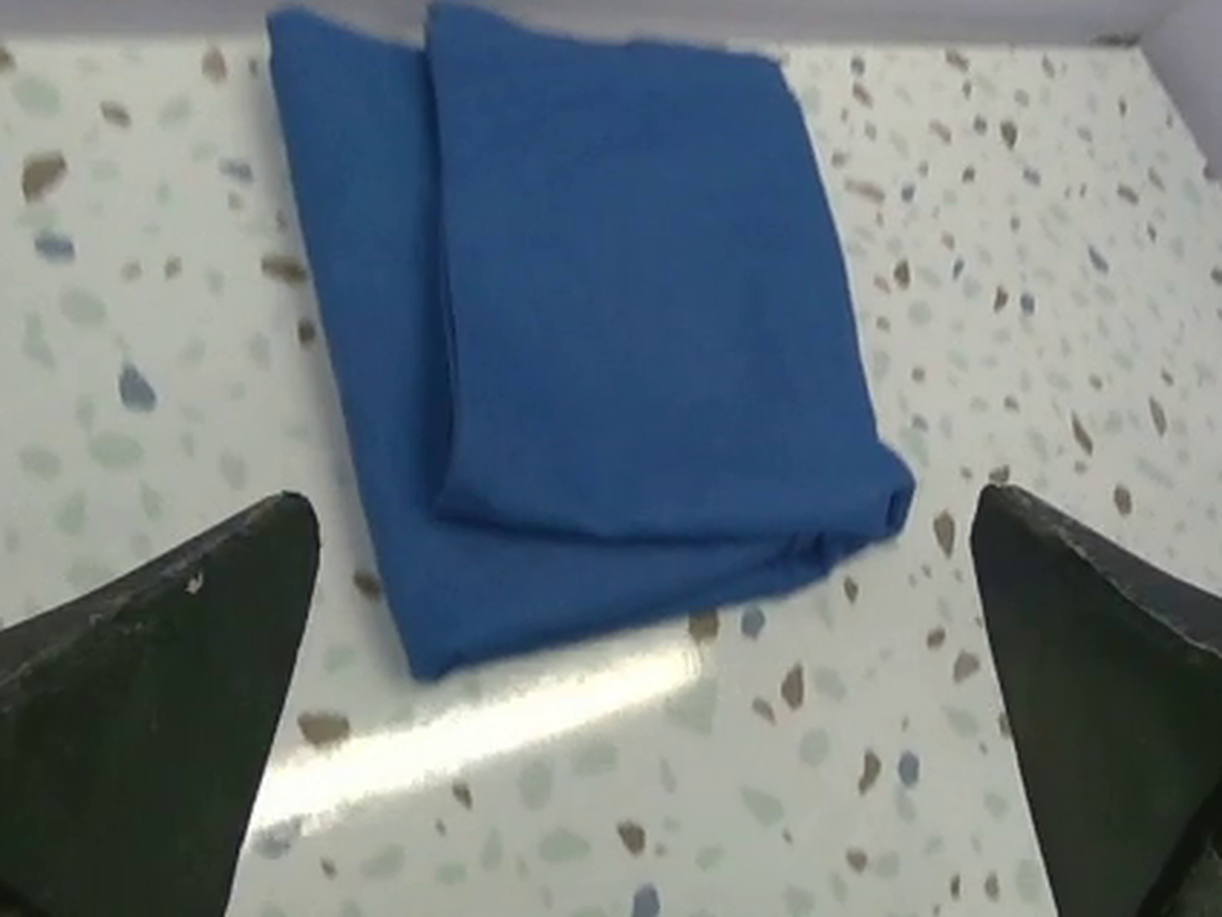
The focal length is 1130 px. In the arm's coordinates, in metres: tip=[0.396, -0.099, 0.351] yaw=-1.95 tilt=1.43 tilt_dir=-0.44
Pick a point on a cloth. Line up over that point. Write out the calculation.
Cloth: pixel (551, 485)
Where the gripper would land: (304, 841)
Error right in the image ≈ 0.068 m
Error up in the image ≈ 0.130 m
Image right, in the arm's axes = (cos(yaw), sin(yaw)) = (cos(-1.95), sin(-1.95)) = (-0.370, -0.929)
Image up, in the arm's axes = (-sin(yaw), cos(yaw)) = (0.929, -0.370)
Move = error right × image right + error up × image up = 0.068 × (-0.370, -0.929) + 0.130 × (0.929, -0.370) = (0.096, -0.111) m
New position = tip + move = (0.396, -0.099) + (0.096, -0.111) = (0.492, -0.210) m
Length of the move = √(0.096² + (-0.111)²) = 0.147 m
Lined up before moving (within 0.02 m)? 0.147 ≥ 0.02, so no
